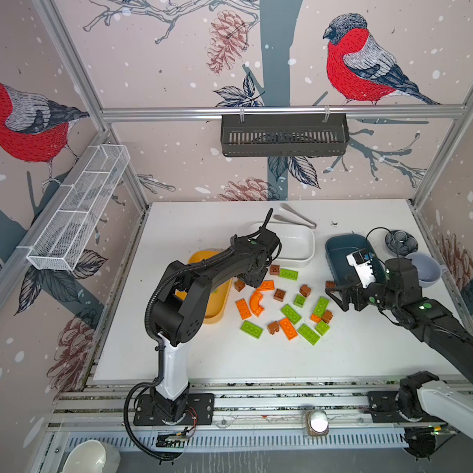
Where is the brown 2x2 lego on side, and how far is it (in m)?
(304, 290), 0.951 m
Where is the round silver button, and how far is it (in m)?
(317, 420), 0.635 m
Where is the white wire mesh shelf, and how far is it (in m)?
(77, 206), 0.806 m
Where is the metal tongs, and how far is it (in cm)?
(292, 215), 121.4 cm
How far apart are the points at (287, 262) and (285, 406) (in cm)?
43.0
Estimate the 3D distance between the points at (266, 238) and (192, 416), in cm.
49.3
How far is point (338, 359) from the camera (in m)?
0.82
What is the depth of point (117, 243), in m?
1.18
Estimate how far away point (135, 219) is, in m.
1.25
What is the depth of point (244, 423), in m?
0.73
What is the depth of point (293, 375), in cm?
80.5
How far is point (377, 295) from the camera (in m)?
0.70
